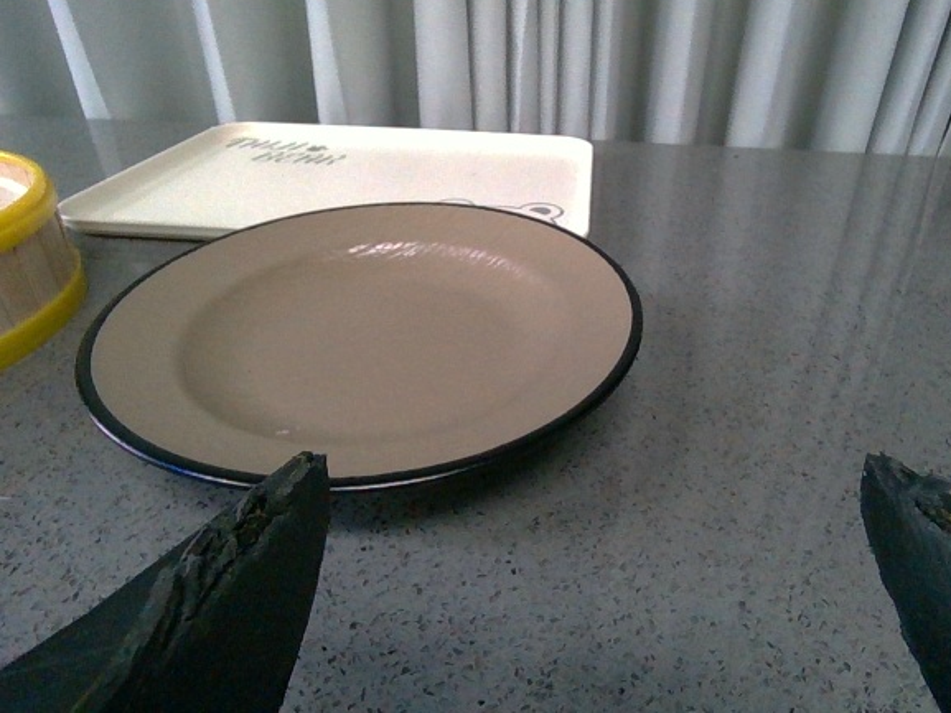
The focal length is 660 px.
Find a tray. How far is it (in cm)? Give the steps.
Location: (236, 177)
Edges: (104, 180), (590, 178)
Size in pixels = √((590 − 104)² + (180 − 178)²) = 486 px
Real size ≈ 39.8 cm
Depth = focal length × real size / size in pixels = 660 × 39.8 / 486 = 54.0 cm
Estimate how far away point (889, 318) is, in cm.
37.7
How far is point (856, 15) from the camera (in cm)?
63.8
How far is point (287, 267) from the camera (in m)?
0.34
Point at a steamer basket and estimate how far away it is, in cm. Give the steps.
Location: (42, 275)
Edges: (42, 172), (42, 343)
Size in pixels = 343 − 172 = 171 px
Real size ≈ 9.4 cm
Depth = focal length × real size / size in pixels = 660 × 9.4 / 171 = 36.3 cm
